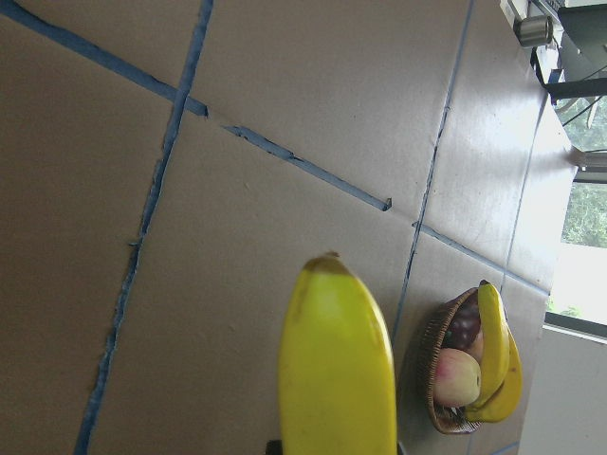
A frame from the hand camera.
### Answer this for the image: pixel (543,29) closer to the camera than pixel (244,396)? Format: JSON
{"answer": false}

